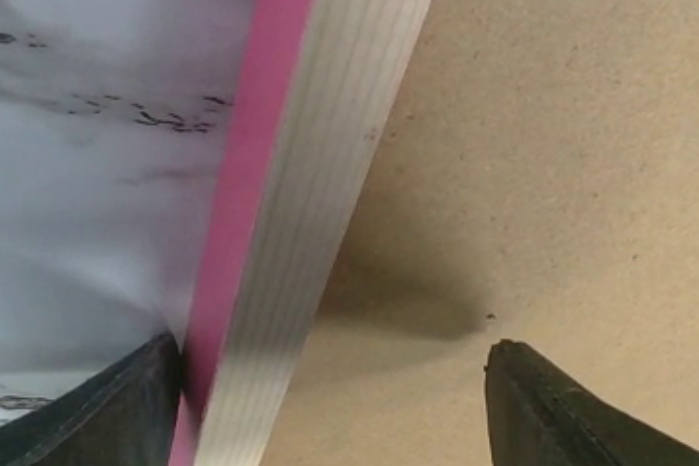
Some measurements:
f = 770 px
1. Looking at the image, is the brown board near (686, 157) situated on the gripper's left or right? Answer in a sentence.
In this image, the brown board sits on the gripper's right.
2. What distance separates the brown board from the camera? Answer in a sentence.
In camera coordinates, the brown board has a depth of 0.147 metres.
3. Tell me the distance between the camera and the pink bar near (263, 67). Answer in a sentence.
The photo places the pink bar near (263, 67) at a depth of 0.104 metres.
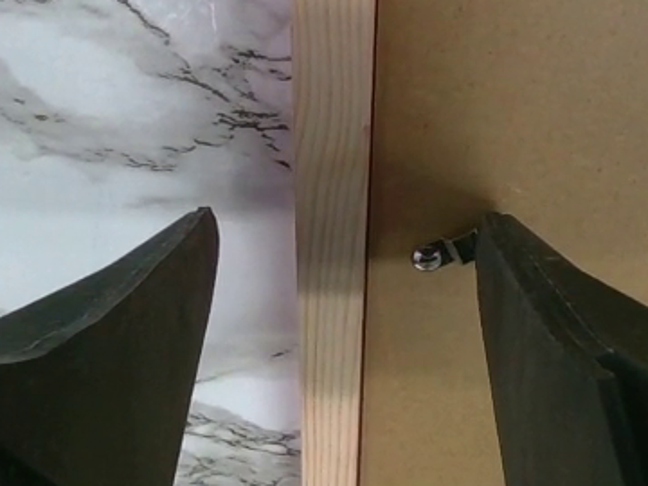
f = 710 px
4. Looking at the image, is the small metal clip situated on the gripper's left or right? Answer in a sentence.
In this image, the small metal clip sits on the gripper's right.
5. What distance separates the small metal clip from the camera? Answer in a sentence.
In camera coordinates, the small metal clip has a depth of 0.160 metres.
